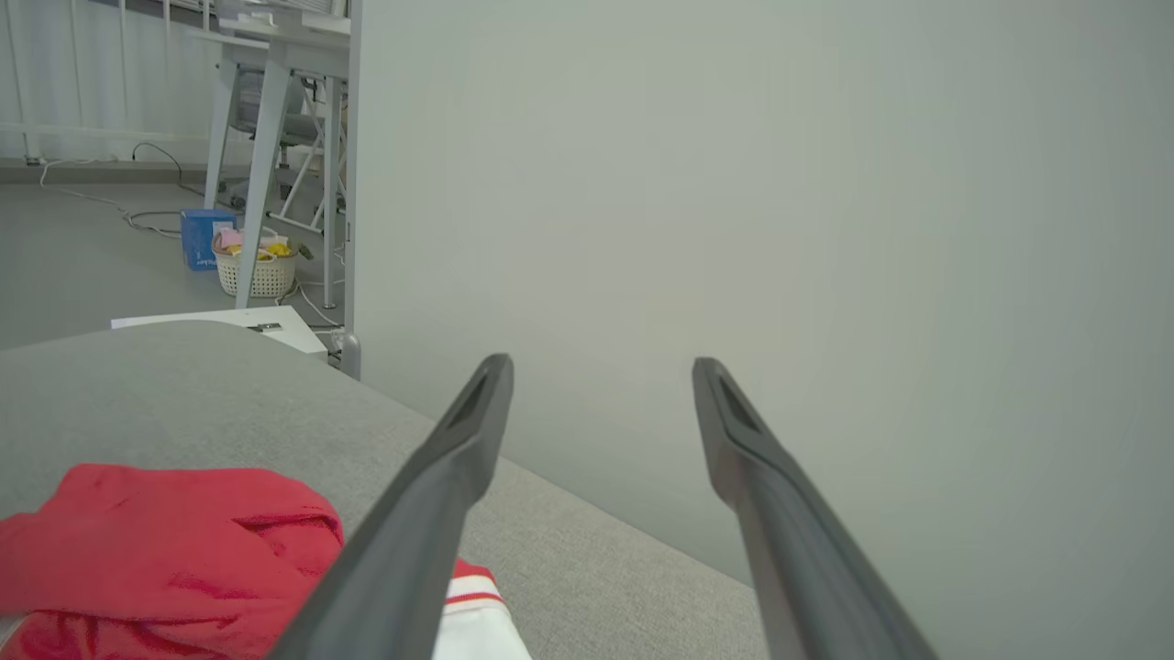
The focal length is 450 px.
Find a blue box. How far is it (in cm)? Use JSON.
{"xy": [202, 221], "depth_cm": 151.1}
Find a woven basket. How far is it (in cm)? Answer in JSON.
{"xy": [275, 269], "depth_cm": 142.6}
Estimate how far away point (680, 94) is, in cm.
47.9
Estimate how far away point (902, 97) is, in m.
0.39
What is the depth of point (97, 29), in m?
2.08
